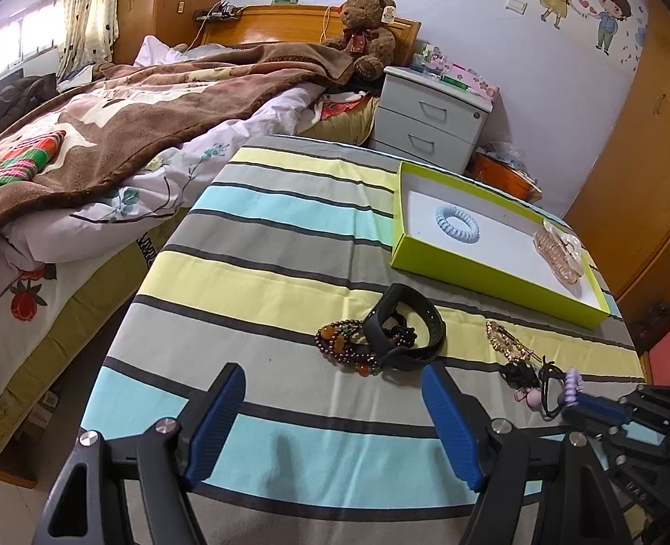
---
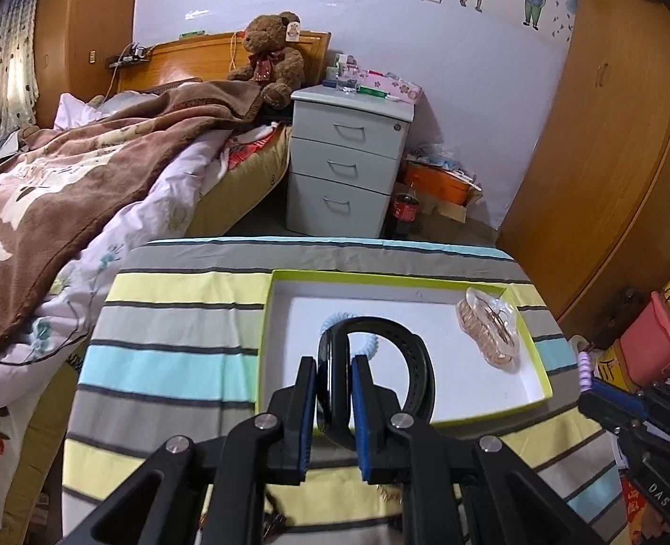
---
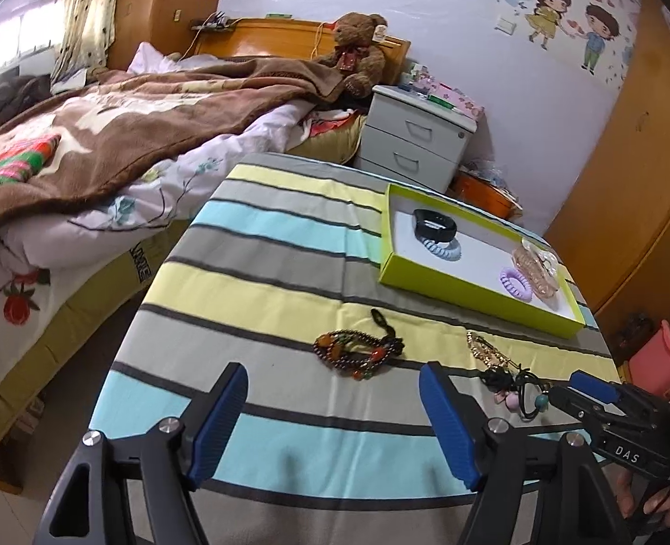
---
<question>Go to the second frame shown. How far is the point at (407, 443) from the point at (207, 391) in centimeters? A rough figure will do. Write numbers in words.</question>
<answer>Twenty centimetres.</answer>
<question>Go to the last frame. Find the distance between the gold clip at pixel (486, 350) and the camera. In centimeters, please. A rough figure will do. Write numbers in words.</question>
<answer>Twenty-three centimetres.</answer>
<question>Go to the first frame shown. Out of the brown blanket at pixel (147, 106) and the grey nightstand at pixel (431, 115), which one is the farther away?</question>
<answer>The grey nightstand.</answer>
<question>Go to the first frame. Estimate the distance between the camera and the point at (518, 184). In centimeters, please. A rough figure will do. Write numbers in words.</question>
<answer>One hundred seven centimetres.</answer>
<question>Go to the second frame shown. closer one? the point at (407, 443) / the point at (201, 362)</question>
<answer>The point at (407, 443).</answer>
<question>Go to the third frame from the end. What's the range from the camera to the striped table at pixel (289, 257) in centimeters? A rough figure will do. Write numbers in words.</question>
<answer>Twenty-two centimetres.</answer>
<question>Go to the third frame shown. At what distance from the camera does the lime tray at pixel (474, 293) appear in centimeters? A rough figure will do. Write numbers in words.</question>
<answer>Twenty-five centimetres.</answer>
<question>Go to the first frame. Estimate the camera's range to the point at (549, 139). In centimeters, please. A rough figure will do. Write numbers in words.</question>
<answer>One hundred three centimetres.</answer>
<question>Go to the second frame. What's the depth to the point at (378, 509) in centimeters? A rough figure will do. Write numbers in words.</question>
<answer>Sixteen centimetres.</answer>
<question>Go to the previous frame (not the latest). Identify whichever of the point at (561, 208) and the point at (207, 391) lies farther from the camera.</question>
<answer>The point at (561, 208).</answer>
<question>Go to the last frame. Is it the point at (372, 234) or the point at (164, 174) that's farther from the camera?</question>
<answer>The point at (164, 174).</answer>
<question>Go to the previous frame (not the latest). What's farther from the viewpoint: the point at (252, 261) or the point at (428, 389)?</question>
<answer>The point at (252, 261).</answer>
